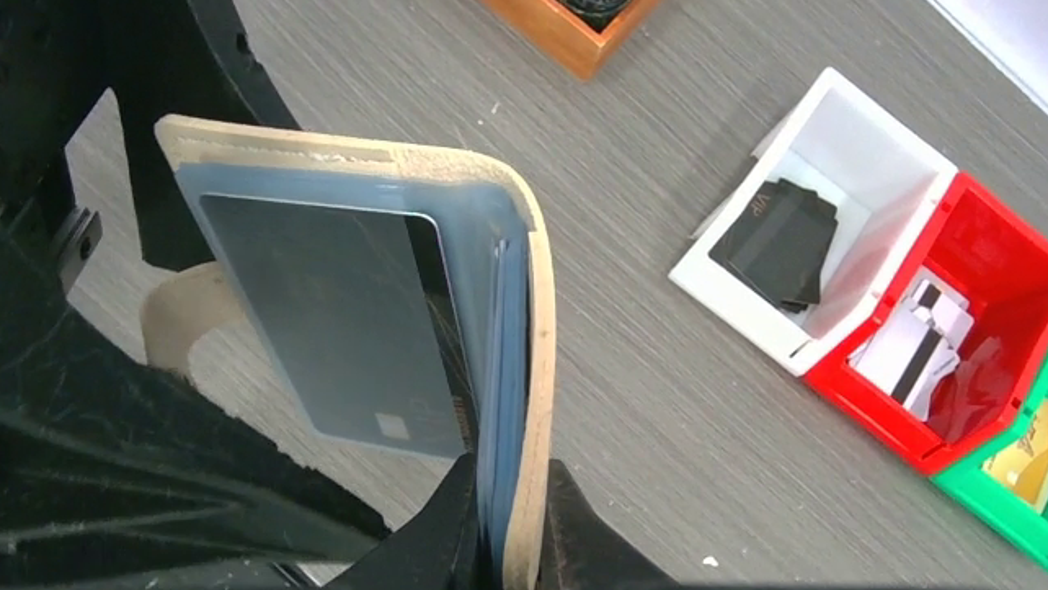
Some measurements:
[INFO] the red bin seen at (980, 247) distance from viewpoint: 20.8in.
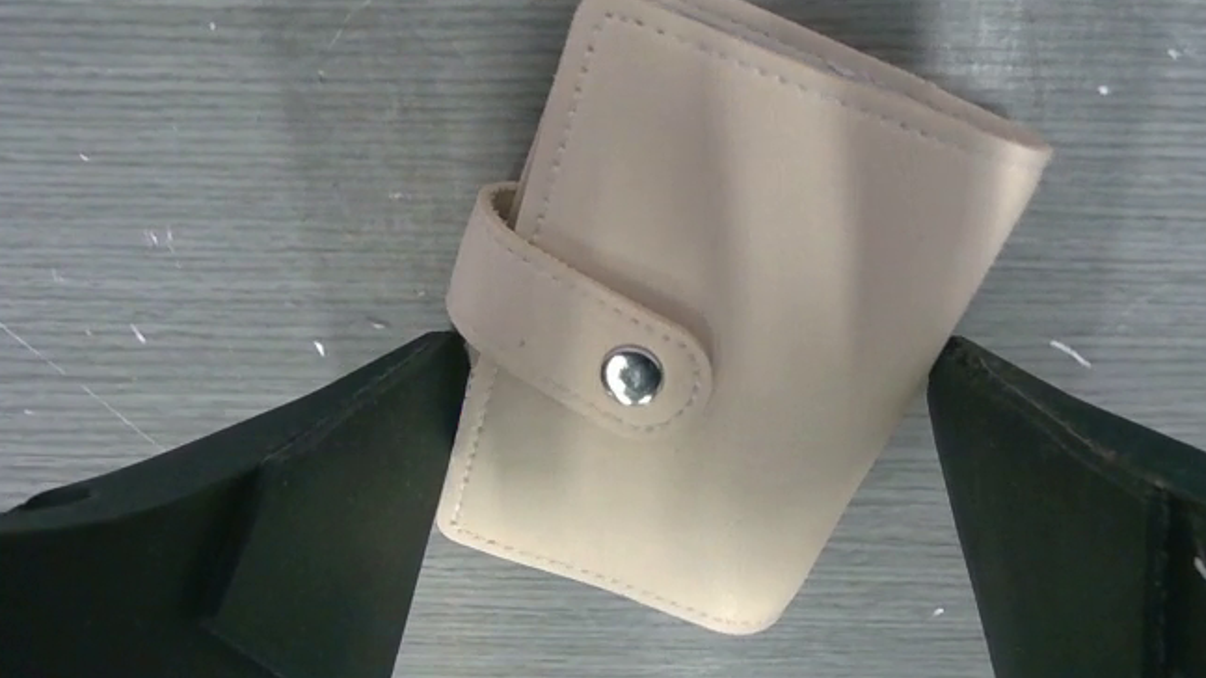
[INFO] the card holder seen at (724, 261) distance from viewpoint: 4.8in.
